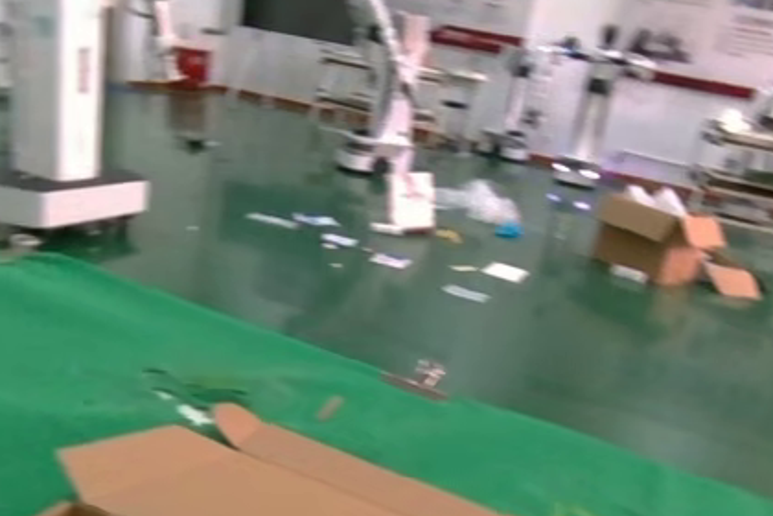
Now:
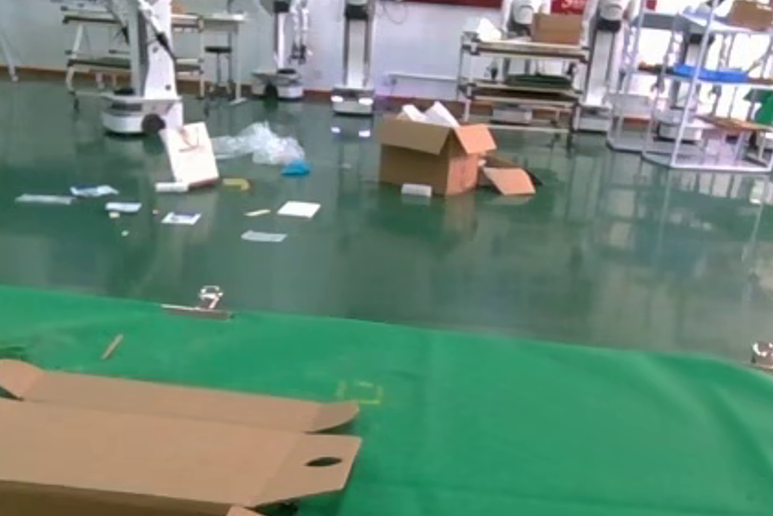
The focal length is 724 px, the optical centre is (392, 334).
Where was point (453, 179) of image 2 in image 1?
[670, 269]
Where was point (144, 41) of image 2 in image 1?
[388, 88]
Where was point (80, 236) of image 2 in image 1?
[292, 259]
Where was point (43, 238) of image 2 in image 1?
[262, 256]
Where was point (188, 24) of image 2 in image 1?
[432, 78]
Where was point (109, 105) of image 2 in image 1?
[345, 143]
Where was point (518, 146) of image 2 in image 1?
[743, 244]
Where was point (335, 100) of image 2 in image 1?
[558, 168]
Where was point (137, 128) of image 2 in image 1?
[365, 167]
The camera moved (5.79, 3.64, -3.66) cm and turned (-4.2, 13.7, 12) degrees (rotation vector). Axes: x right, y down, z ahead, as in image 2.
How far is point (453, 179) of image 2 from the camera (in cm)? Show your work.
Match in image 1: (670, 269)
Lens distortion: small
Without the rotation = (670, 269) rotated by (4.2, -13.7, -12) degrees = (464, 184)
Parallax in x = 464 - 453 = 11 px
Pixels from centre = 464 - 392 = 72 px
Depth = (focal length * move right - pixels from centre * move ahead) / parallax = (724 * 5.79 - 72 * (-3.66)) / 11 = (4191.96 - (-263.52)) / 11 = 4455.48 / 11 = 405.0 cm
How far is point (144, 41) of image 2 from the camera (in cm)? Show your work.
Match in image 1: (388, 88)
Lens distortion: small
Without the rotation = (388, 88) rotated by (4.2, -13.7, -12) degrees = (148, 42)
Parallax in x = 148 - 144 = 4 px, too small to triangulate
Estimated depth ~ 442.3 cm
